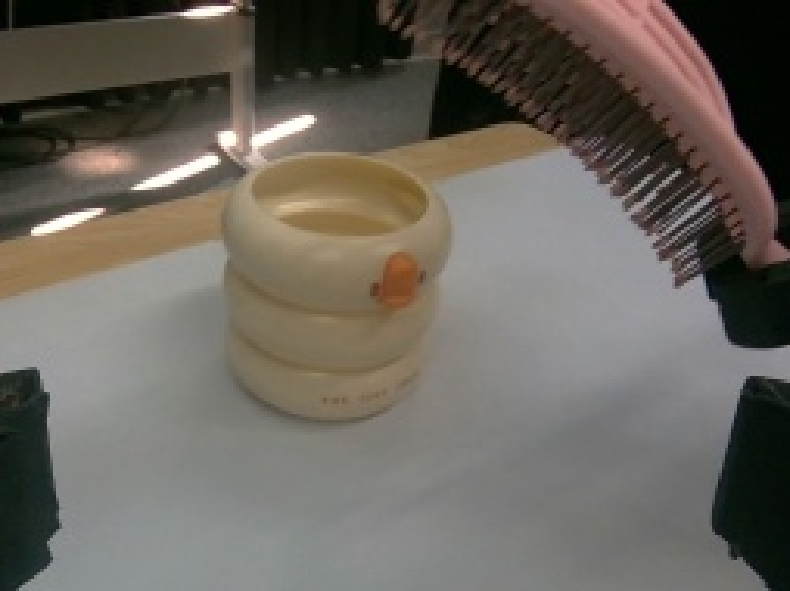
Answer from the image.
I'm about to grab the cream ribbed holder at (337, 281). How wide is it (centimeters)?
About 9.4 centimeters across.

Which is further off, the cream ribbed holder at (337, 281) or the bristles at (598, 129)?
That's the cream ribbed holder.

